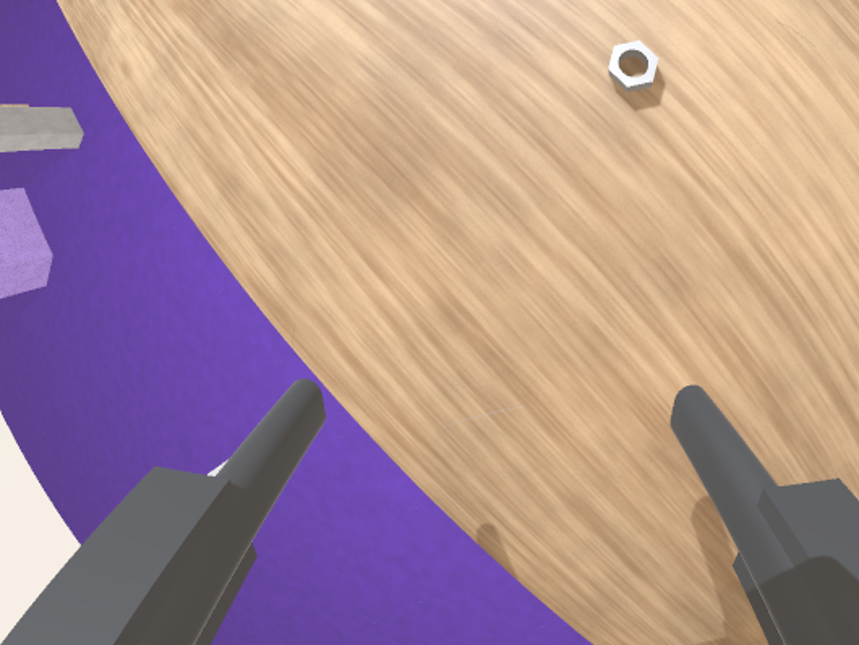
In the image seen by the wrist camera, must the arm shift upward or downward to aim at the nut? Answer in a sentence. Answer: To line up on the nut, the camera view shows the gripper should go up.
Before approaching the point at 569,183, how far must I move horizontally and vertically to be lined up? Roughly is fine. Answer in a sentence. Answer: Pointing the fingers straight at the point at 569,183 calls for a shift of 3cm right and 6cm up.
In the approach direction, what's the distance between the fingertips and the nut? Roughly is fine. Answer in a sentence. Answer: Projected onto the approach axis, the distance from the fingertips to the nut comes to 9cm.
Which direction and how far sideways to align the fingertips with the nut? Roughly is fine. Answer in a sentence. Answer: The side-to-side move that centers the gripper on the nut is 6cm right.
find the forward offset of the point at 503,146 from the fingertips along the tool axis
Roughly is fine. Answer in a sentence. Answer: Along the tool axis, the point at 503,146 sits beyond the tool tip by 10cm.
